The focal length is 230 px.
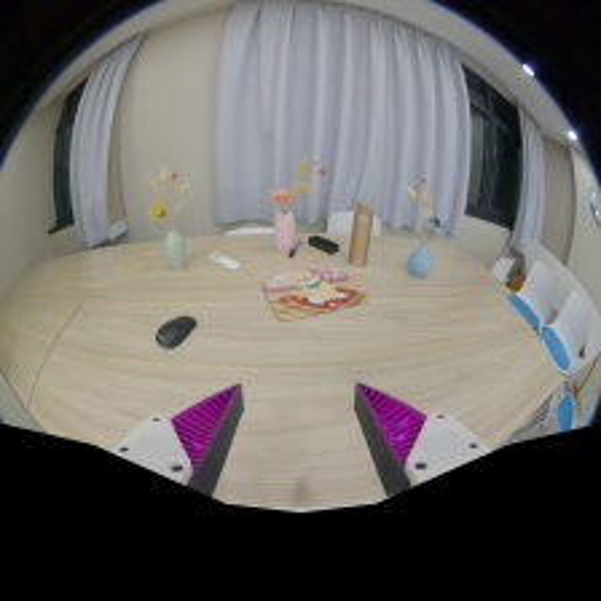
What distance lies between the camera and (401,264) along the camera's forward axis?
81.6 centimetres

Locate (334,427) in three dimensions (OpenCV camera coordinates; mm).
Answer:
(52, 203, 330)

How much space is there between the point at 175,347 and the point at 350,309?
0.420 metres

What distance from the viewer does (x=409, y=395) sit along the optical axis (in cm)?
37.7

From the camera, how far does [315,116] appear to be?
0.933 m

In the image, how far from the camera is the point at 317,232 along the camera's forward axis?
1450 millimetres

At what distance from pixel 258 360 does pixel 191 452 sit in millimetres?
365

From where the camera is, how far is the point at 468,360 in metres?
0.440

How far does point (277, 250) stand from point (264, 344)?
1.505 ft

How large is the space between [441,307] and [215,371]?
624 mm

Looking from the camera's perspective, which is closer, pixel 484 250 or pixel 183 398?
pixel 183 398

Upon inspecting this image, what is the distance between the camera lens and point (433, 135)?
3.242 ft

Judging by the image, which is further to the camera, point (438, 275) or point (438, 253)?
point (438, 253)

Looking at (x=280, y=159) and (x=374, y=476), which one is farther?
(x=280, y=159)

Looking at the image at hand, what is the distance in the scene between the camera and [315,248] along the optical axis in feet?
2.896

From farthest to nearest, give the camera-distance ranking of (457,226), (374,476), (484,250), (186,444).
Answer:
1. (484,250)
2. (457,226)
3. (374,476)
4. (186,444)

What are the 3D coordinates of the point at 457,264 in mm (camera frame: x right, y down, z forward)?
(716, -161, 891)

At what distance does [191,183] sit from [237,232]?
0.547m

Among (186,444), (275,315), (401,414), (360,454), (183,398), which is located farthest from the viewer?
(275,315)

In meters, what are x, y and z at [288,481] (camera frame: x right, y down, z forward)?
(-0.017, 0.254, 0.253)

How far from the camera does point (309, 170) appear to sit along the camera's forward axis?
3.727 feet

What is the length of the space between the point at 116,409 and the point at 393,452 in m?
0.459

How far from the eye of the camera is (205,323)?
0.510 m
